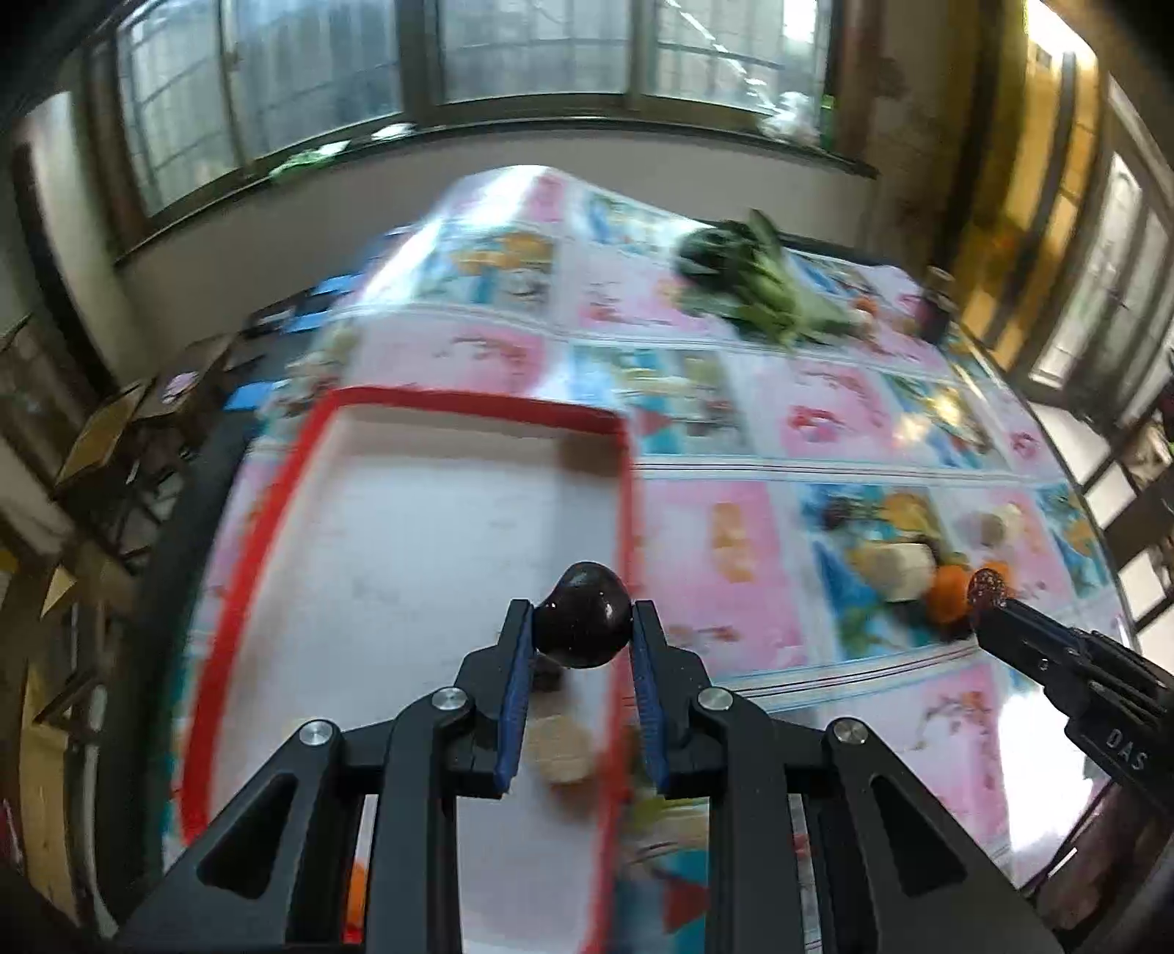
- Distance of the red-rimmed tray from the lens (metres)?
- Approximately 0.274m.
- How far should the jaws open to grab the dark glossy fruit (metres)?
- Approximately 0.025m.
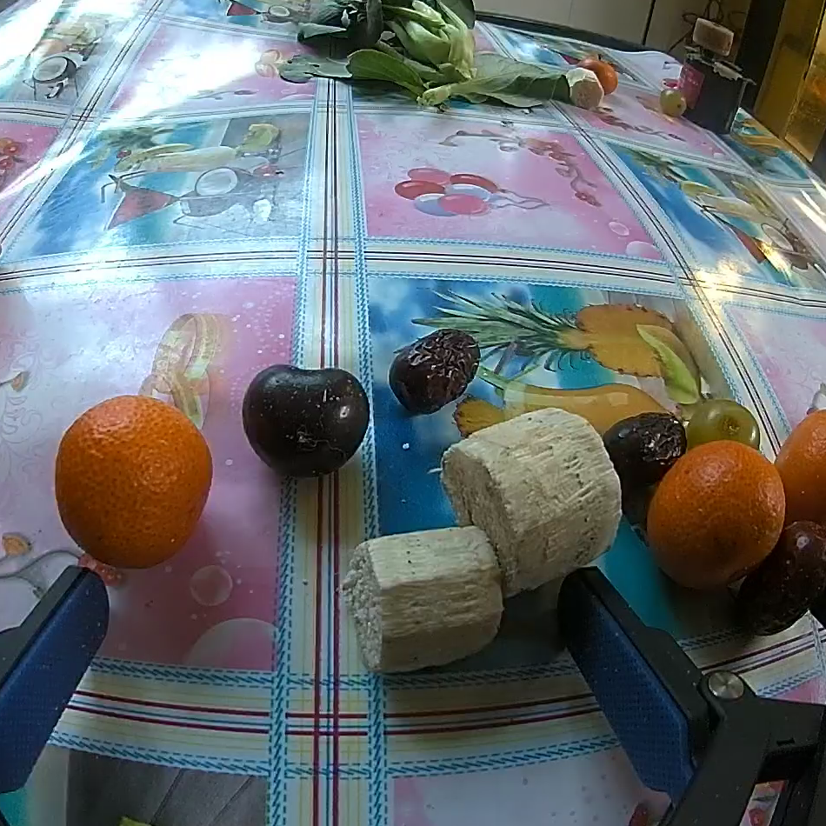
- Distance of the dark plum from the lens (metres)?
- Approximately 0.116m.
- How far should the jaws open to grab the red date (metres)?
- Approximately 0.018m.
